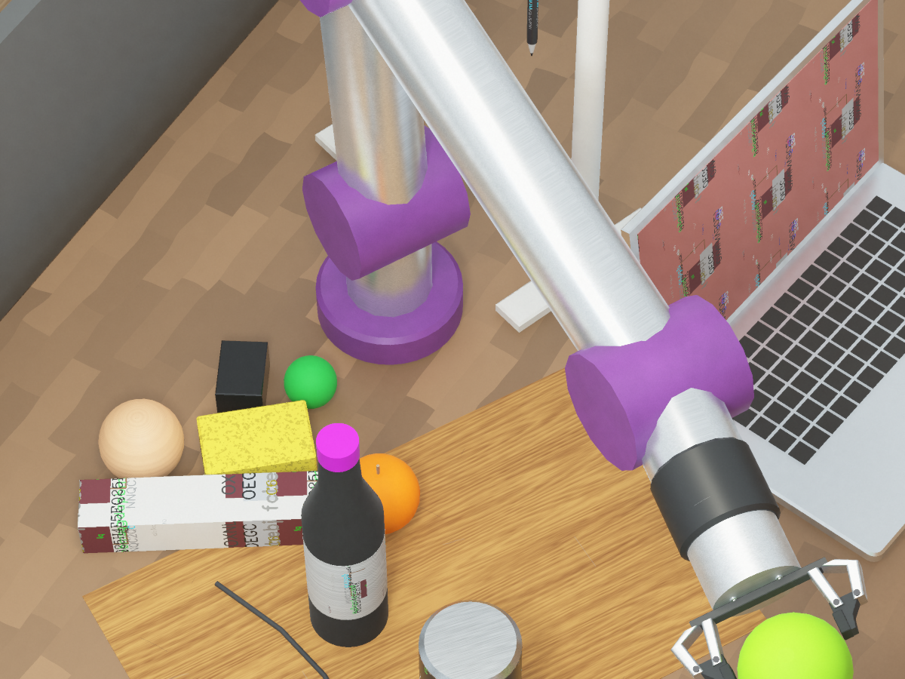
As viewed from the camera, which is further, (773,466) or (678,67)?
(678,67)

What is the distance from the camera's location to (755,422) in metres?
2.231

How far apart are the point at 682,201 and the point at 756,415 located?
20.5 centimetres

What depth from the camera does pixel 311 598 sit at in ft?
6.884

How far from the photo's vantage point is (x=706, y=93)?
8.061ft

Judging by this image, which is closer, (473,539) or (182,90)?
(473,539)

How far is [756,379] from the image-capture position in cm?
225.5

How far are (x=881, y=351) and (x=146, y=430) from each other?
1.954ft

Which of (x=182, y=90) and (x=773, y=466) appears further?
(x=182, y=90)

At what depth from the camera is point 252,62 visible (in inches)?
97.72

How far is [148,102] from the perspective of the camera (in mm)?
2494

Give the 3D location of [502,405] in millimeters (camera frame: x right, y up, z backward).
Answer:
(40, -53, -2257)

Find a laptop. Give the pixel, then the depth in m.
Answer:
(805, 278), 2.317 m

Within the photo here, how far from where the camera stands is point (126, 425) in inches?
85.39

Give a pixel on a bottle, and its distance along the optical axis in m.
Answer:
(344, 545), 2.011 m

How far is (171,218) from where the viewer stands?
2376 millimetres

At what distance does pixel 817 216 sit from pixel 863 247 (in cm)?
4.6

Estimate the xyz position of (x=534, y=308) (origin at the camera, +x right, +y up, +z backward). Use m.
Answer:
(0.067, 0.025, -2.301)

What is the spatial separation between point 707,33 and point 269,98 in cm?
39.4
